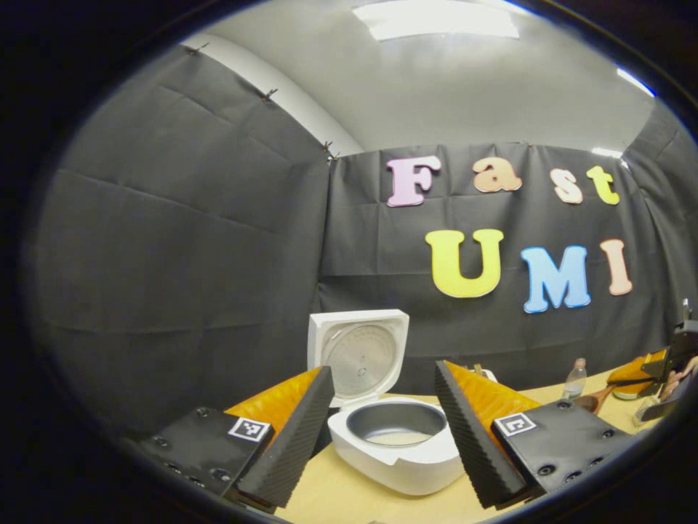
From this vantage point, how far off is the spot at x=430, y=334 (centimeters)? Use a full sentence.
The depth of the spot at x=430, y=334 is 85 cm.

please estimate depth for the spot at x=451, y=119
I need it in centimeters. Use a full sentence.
The camera is separated from the spot at x=451, y=119 by 215 cm.

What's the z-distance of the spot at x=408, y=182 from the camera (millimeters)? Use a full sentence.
The distance between the lens and the spot at x=408, y=182 is 1086 mm.

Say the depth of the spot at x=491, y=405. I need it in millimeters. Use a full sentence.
Seen from the camera, the spot at x=491, y=405 lies at a depth of 74 mm.

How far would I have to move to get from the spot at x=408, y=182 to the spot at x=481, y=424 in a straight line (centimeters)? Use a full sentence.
A string stretched from the spot at x=408, y=182 to the spot at x=481, y=424 would measure 118 cm.

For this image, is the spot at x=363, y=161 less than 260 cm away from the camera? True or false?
true

